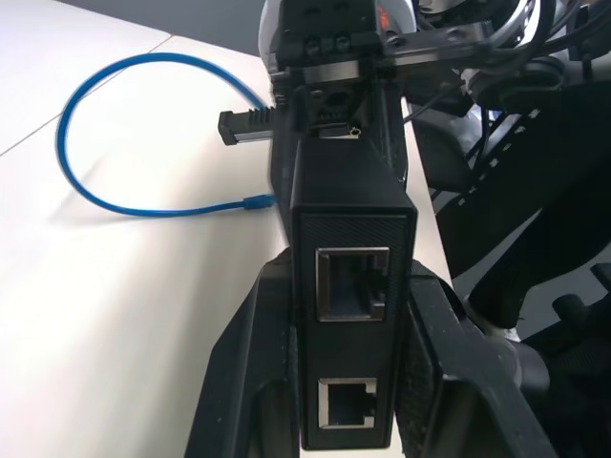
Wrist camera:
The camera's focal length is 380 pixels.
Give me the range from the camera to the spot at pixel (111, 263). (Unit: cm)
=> Approximately 24.2 cm.
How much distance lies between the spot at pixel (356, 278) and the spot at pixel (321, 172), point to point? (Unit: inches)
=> I'd say 1.0 in.
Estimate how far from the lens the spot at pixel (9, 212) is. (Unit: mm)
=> It's roughly 250 mm from the lens.
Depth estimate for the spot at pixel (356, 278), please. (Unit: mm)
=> Roughly 65 mm.
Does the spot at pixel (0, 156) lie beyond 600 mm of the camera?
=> no
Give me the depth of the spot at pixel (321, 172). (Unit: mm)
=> Maybe 79 mm.
